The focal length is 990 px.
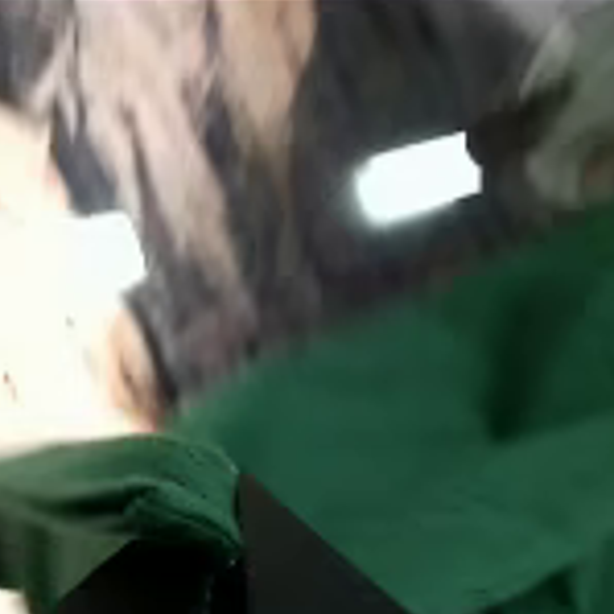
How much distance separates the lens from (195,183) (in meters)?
0.655

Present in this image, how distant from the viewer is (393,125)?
2.543 ft

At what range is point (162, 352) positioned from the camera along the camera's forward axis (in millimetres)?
611

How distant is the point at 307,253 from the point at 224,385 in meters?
0.120

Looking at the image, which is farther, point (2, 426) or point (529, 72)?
point (529, 72)

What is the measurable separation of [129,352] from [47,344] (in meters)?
0.054

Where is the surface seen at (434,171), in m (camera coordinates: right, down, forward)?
(0.099, -0.106, 0.788)

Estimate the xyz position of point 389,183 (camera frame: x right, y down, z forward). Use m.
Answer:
(0.061, -0.093, 0.758)

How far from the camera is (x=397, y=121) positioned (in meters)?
0.779

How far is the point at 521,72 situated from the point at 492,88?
4.4cm

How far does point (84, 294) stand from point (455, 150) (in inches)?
13.91

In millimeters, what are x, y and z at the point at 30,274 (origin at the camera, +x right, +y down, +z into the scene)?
(-161, -20, 570)

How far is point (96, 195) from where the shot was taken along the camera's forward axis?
610mm

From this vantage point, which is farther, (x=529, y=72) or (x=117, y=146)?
(x=529, y=72)

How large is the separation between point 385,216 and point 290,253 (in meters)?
0.097

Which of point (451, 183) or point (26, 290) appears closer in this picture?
point (26, 290)

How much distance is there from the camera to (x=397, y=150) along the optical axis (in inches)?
30.34

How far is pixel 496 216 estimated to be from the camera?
81.8 cm

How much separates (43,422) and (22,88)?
0.208 m

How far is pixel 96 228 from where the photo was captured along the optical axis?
60.3 centimetres

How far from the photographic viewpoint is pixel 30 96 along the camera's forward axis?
23.84 inches
